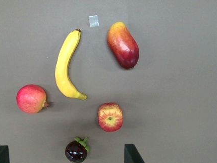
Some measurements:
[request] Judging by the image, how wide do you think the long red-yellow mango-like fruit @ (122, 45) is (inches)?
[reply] roughly 2.5 in
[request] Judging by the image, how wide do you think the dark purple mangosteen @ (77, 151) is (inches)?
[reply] roughly 2.6 in
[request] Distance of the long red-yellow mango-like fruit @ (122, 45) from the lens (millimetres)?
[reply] The long red-yellow mango-like fruit @ (122, 45) sits about 477 mm away.
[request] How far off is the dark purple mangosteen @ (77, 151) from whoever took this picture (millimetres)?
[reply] Its depth is about 513 mm.
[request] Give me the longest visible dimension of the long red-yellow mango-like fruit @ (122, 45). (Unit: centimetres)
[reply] Approximately 11.4 cm.
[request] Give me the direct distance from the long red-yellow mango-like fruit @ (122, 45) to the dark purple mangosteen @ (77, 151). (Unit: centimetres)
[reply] Roughly 29.7 cm.
